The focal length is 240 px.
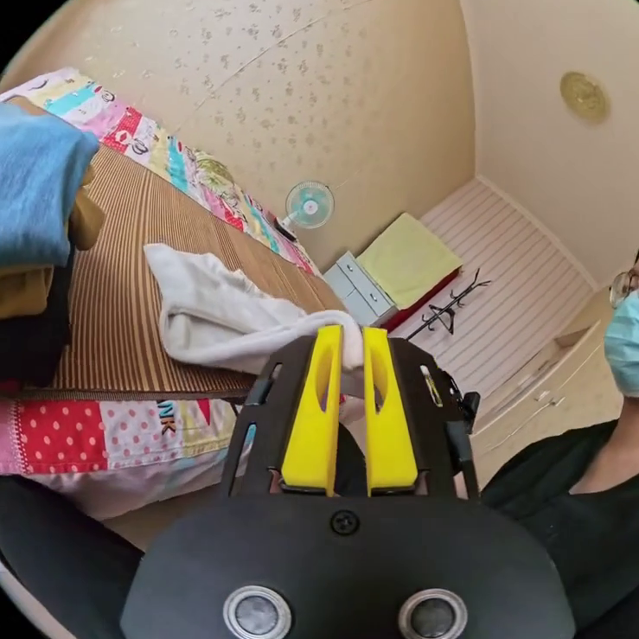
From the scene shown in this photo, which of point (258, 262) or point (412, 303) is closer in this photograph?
point (258, 262)

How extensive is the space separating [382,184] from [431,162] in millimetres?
700

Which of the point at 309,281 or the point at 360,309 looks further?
the point at 360,309

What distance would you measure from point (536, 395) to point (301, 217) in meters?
2.175

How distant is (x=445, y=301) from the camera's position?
8.355 ft

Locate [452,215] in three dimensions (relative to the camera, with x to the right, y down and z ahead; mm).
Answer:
(1665, -1366, 2680)

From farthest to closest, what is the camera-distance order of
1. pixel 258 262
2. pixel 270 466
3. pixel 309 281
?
pixel 309 281 > pixel 258 262 > pixel 270 466

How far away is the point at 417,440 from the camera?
65 mm

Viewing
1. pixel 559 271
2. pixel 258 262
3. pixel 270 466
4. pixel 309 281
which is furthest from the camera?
pixel 559 271

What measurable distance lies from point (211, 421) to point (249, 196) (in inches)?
68.94

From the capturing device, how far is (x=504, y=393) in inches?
83.05

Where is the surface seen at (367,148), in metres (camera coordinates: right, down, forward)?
(0.365, -1.474, 1.782)

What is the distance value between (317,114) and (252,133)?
48.1cm

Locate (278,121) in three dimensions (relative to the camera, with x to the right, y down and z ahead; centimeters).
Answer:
(-32.1, -133.2, 134.7)

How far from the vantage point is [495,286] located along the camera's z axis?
92.02 inches

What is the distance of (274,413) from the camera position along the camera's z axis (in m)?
0.078

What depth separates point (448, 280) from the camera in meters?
2.485

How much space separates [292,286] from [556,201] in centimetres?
298.3

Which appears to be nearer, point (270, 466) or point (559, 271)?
point (270, 466)

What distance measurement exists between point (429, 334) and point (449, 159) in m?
2.090

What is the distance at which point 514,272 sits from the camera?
2245 millimetres

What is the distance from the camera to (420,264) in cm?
247.6

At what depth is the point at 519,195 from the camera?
7.181 feet
